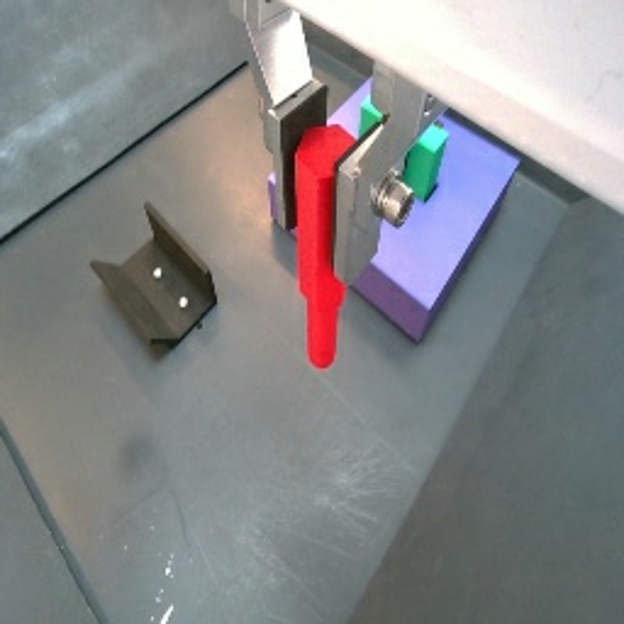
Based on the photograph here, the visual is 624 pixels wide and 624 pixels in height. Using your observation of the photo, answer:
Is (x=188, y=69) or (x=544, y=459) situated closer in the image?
(x=544, y=459)

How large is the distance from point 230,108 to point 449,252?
0.404 metres

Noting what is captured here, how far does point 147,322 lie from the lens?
412 millimetres

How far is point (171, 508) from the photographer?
0.357 meters

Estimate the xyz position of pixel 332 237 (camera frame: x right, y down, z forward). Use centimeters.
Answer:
(1.0, -2.1, 14.4)

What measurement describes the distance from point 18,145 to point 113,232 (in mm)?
154

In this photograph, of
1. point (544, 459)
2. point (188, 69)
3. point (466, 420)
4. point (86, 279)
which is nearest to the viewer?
point (544, 459)

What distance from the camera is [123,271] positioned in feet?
1.537

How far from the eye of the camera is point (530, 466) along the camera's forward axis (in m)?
0.300

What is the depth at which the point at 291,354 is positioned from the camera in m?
0.428

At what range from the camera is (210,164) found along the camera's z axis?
566mm

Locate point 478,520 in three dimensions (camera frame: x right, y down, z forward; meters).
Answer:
(0.137, 0.123, 0.297)

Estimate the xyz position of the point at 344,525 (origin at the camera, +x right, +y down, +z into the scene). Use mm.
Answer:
(37, 149, 351)

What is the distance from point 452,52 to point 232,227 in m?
0.464

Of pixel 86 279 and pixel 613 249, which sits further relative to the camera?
pixel 86 279

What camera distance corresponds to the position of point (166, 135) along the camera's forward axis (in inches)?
23.51

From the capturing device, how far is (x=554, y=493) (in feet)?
0.897

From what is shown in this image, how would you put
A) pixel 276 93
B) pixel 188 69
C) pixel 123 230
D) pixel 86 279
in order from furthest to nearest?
pixel 188 69 > pixel 123 230 > pixel 86 279 > pixel 276 93

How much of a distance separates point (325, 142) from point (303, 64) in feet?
0.068

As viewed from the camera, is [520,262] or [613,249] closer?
[613,249]

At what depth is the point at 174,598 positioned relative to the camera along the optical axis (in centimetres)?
32.5

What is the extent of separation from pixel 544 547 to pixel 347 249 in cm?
23.4

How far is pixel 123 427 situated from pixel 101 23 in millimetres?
452
